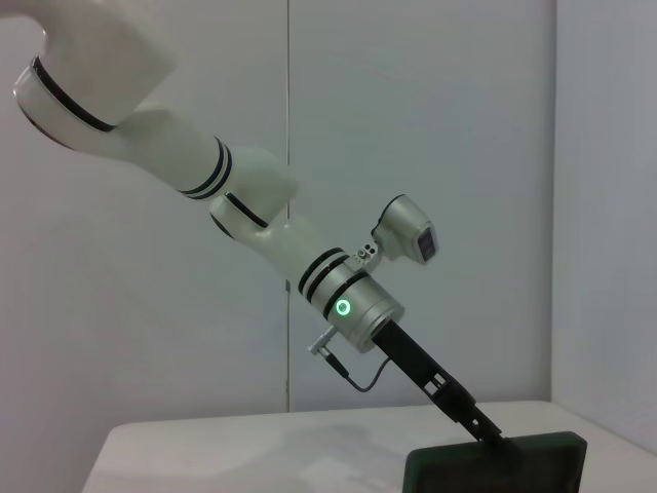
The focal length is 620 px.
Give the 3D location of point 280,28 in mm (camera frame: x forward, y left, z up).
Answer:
(764, 67, 269)

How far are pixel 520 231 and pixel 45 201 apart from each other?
61.3 centimetres

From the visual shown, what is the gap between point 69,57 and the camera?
1.222 feet

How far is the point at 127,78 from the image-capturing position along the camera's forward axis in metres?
0.386

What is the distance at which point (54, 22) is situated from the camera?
0.361 metres

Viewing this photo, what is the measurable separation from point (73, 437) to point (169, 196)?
1.043 feet

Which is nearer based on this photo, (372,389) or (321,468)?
(321,468)

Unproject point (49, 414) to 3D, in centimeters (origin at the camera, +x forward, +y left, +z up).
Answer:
(76.1, 34.6, -20.2)

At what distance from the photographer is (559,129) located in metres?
0.838

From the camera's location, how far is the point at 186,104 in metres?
0.753

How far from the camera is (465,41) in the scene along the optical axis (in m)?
0.816

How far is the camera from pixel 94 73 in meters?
0.378

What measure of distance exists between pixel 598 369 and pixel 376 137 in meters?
0.406

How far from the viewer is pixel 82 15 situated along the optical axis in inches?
14.21

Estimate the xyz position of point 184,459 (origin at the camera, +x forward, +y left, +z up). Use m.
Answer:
(0.668, 0.161, -0.226)

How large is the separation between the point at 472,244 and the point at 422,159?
0.138 metres

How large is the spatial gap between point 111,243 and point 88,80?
0.406m

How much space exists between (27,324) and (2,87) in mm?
275

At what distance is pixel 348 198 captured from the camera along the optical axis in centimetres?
81.0

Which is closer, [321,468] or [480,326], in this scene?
[321,468]
